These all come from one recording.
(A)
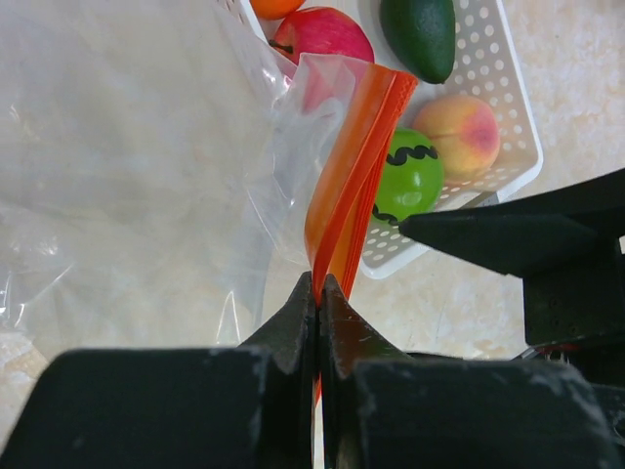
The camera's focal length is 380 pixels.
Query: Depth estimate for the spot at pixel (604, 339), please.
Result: 15.9 cm, roughly.
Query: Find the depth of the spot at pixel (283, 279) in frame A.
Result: Its depth is about 34.8 cm.
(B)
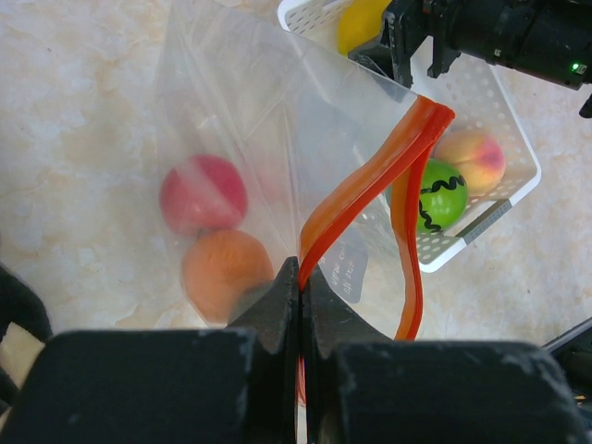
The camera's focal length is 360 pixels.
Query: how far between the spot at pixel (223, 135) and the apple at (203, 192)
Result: Estimated: 6.7 cm.
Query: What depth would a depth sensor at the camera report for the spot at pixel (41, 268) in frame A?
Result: Somewhere near 27.5 cm.
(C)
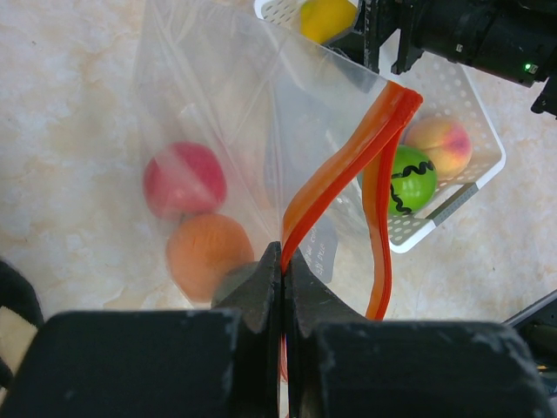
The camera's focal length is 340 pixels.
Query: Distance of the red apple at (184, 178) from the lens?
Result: Its depth is about 37.5 cm.
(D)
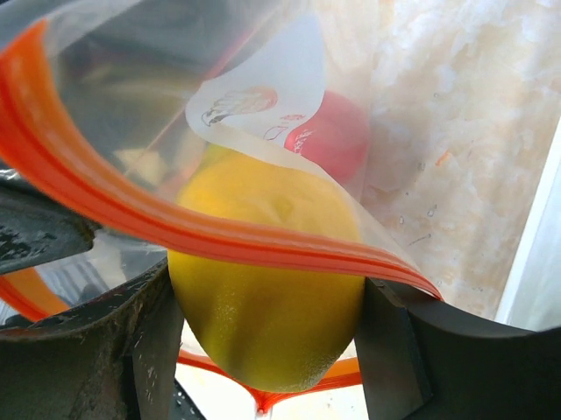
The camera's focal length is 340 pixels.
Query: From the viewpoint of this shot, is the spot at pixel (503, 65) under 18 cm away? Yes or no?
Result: no
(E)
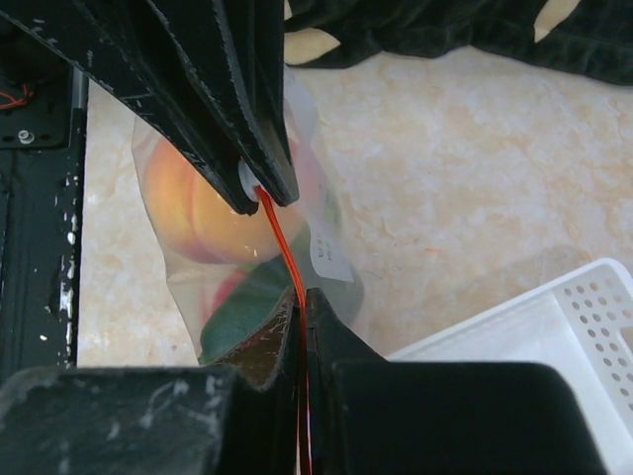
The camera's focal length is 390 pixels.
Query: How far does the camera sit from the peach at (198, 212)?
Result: The peach at (198, 212) sits about 16.4 cm away.
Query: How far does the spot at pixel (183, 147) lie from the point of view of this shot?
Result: It's roughly 11.0 cm from the lens.
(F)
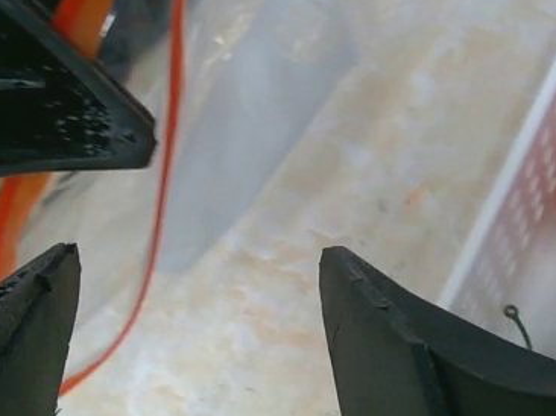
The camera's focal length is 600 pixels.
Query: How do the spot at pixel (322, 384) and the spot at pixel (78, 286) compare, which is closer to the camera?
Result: Looks like the spot at pixel (78, 286).
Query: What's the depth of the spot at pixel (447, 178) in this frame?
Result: 33.5 cm.
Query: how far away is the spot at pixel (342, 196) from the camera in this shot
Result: Approximately 35.4 cm.
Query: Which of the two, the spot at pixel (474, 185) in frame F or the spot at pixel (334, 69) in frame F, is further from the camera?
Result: It would be the spot at pixel (334, 69) in frame F.
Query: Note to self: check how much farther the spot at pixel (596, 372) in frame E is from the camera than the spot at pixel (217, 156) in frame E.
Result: I'd say 26.8 cm.
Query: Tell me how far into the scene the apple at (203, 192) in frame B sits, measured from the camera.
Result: 36.6 cm or so.
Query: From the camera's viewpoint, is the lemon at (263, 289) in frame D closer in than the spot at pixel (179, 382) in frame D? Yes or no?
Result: yes
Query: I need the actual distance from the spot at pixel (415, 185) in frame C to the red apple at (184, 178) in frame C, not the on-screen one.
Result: Roughly 25.5 cm.
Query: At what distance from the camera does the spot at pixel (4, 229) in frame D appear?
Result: It's roughly 7.8 cm from the lens.
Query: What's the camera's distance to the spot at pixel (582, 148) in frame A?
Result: About 48.7 cm from the camera.
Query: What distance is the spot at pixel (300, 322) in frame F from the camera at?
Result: It's roughly 33.5 cm from the lens.
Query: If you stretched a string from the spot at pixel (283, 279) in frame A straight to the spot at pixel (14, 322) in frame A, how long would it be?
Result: Best guess: 20.4 cm.
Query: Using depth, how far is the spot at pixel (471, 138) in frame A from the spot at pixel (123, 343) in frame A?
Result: It's about 33.4 cm.
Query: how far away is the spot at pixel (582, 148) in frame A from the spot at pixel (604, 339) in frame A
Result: About 42.5 cm apart.
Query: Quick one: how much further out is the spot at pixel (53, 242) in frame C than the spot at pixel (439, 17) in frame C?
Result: My estimate is 5.0 cm.
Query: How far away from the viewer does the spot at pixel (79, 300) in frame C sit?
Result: About 33.3 cm from the camera.
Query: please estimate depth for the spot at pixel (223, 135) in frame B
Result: The camera is 38.3 cm from the spot at pixel (223, 135) in frame B.
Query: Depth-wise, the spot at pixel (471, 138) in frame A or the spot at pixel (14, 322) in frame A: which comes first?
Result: Pretty sure it's the spot at pixel (14, 322) in frame A.
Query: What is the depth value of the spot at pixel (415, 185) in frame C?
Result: About 37.2 cm.
